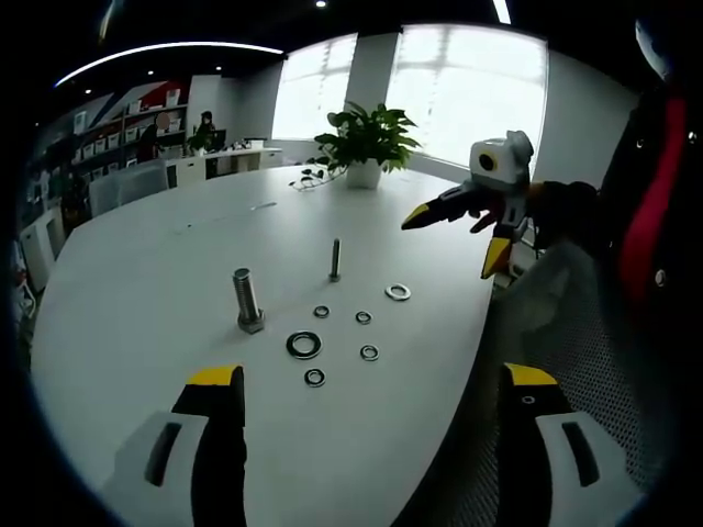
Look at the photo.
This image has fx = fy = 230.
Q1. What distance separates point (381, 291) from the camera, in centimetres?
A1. About 32.5 centimetres

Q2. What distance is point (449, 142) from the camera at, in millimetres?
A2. About 2039 millimetres

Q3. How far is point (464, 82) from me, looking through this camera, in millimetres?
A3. About 1649 millimetres

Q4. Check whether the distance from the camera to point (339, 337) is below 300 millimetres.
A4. Yes

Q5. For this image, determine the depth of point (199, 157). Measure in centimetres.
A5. About 188.5 centimetres

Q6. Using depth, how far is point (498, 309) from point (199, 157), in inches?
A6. About 113.5 inches

